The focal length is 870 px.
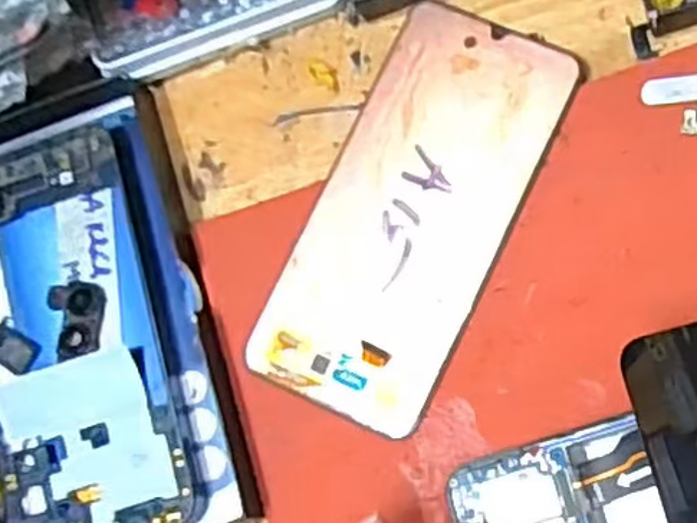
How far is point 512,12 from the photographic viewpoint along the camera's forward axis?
0.34 metres

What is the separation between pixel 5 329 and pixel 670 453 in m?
0.79

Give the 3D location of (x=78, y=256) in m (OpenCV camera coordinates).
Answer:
(-0.096, 0.001, 0.373)

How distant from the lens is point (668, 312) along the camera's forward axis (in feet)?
0.92

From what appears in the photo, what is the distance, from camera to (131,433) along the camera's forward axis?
346 mm

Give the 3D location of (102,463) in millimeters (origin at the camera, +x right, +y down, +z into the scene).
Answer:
(-85, 75, 348)

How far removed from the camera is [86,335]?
363 mm

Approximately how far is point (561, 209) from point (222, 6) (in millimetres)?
148

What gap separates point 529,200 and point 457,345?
0.06 meters

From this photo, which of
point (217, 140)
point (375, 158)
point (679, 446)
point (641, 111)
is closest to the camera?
point (641, 111)

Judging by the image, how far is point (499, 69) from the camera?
32.6 cm

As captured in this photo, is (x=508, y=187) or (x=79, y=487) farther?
(x=79, y=487)

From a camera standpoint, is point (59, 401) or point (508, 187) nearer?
point (508, 187)

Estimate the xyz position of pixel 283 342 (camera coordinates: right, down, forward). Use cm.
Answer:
(-2.1, 3.0, 33.1)

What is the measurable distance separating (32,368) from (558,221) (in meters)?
0.21

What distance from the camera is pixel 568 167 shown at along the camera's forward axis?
1.014ft

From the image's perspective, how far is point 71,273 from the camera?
373 mm

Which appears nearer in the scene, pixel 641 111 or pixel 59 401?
pixel 641 111

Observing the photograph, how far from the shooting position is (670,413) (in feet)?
3.06

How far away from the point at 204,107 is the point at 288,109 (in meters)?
0.03

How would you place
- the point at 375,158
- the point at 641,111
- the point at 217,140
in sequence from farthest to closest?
1. the point at 217,140
2. the point at 375,158
3. the point at 641,111

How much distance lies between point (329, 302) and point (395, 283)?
25 millimetres

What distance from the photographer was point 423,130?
332mm
